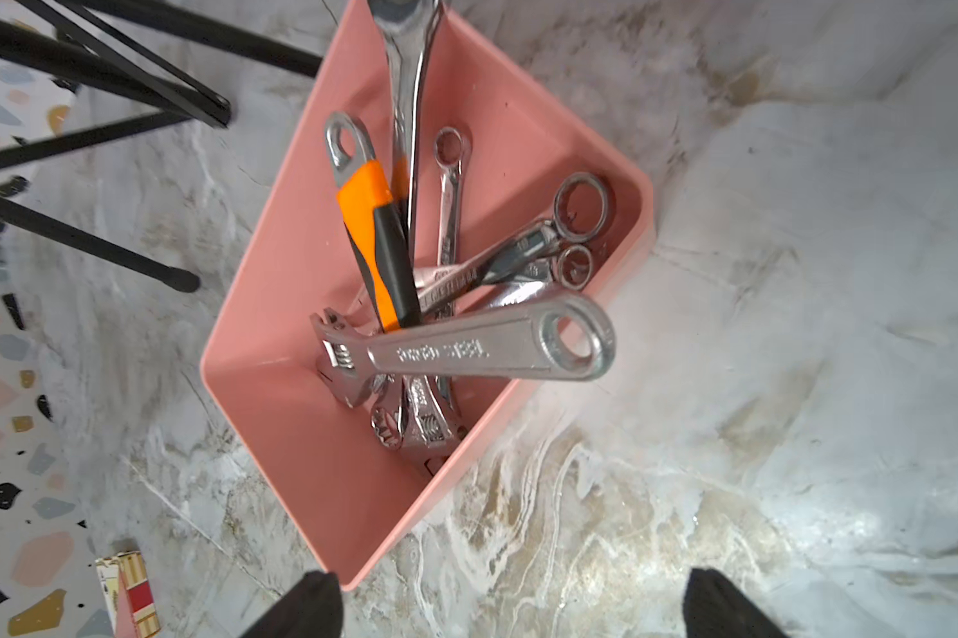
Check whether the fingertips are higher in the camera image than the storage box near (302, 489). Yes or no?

no

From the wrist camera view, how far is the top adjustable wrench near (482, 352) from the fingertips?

8.3 cm

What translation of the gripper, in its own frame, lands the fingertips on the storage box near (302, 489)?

12.1 cm left / 8.6 cm down / 11.9 cm forward

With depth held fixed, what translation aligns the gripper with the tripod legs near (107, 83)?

26.3 cm left / 10.5 cm up

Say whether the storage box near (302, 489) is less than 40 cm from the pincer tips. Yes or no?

yes

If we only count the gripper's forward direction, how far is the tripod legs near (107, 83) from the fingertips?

25.0 cm

